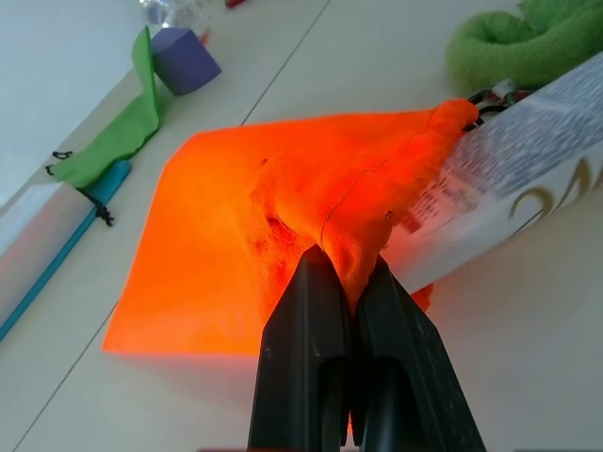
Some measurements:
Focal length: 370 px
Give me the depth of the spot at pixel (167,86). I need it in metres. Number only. 0.424
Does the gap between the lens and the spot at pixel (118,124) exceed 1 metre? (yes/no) no
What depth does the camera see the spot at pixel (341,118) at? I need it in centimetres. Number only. 17.5
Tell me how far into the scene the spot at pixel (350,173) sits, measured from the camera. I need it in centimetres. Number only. 11.2
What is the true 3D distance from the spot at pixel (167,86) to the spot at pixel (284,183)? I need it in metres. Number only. 0.374
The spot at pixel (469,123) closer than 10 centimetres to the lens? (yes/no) no
